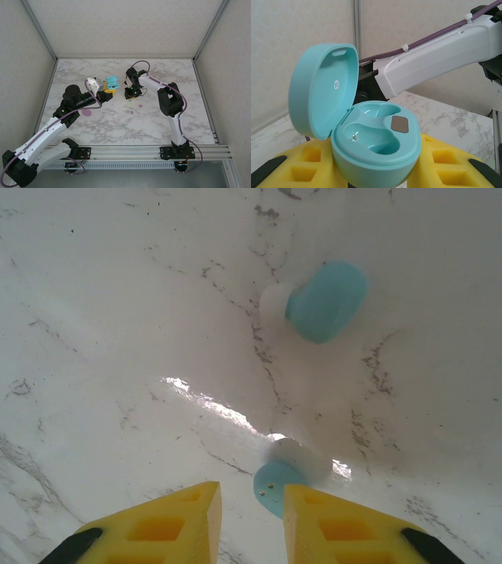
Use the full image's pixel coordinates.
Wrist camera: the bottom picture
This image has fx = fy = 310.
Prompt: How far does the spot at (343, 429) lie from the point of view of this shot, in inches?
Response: Approx. 3.8 in

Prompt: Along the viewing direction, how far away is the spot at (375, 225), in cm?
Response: Approx. 7.5 cm

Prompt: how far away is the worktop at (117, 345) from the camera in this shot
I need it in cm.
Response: Approx. 11.3 cm

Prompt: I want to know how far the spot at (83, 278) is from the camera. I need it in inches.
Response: Approx. 4.2 in

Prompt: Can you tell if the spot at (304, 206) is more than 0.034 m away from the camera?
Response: Yes

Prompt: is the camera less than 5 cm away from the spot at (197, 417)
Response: No

